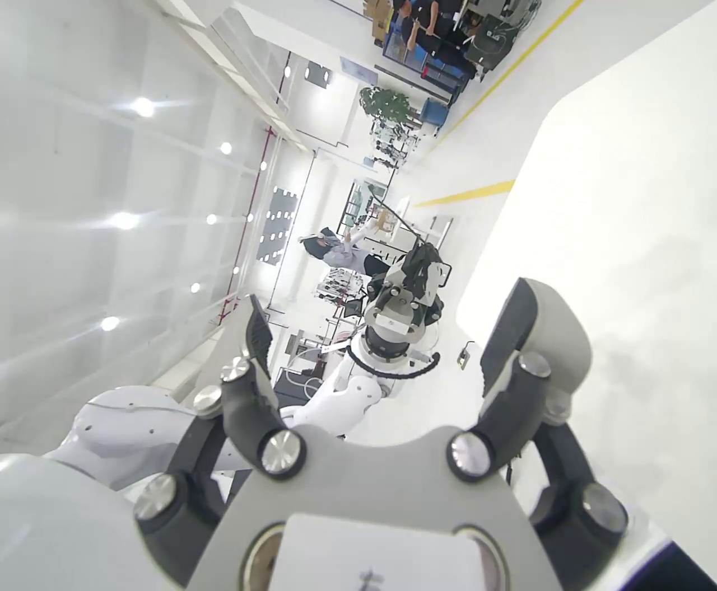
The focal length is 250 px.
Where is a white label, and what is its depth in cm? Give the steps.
Pixel: (322, 553)
Opposite edges: (279, 552), (479, 552)
Apparent size = 479 − 279 = 200 px
Physical size ≈ 3.4 cm
Depth = focal length × physical size / apparent size = 250 × 3.4 / 200 = 4.2 cm
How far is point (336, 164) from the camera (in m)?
7.059
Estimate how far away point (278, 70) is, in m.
6.102
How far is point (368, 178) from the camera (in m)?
7.153
